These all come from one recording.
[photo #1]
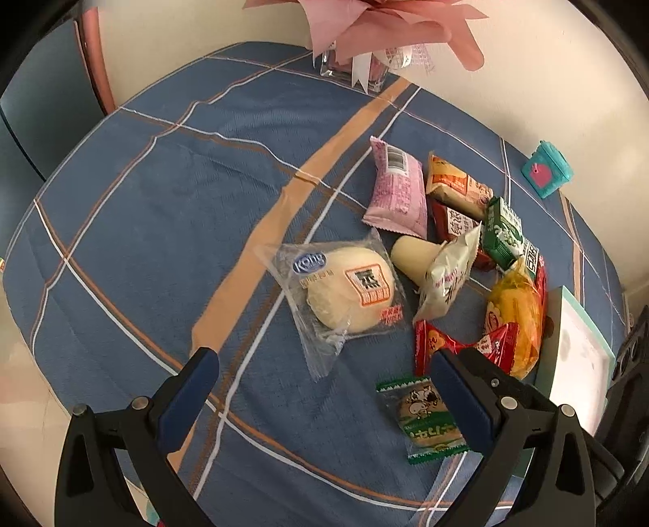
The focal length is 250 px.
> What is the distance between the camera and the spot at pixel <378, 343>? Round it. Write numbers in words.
eighteen centimetres
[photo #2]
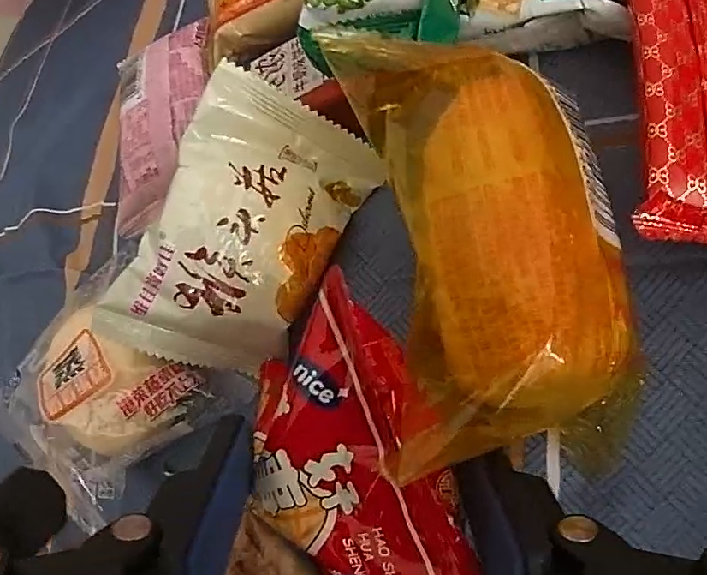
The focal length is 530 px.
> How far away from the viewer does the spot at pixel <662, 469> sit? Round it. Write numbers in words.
ten centimetres
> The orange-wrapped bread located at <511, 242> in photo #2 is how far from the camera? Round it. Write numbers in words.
nine centimetres
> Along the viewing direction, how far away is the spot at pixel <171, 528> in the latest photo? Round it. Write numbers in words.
eight centimetres
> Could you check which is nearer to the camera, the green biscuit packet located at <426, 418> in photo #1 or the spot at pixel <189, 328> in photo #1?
the green biscuit packet located at <426, 418> in photo #1
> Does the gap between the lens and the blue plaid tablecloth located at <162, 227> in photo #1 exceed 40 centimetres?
nope
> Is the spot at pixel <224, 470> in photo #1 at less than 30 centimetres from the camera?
yep
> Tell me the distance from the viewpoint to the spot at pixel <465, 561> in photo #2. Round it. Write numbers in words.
nine centimetres
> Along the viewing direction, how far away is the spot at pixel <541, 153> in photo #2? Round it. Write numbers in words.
nine centimetres
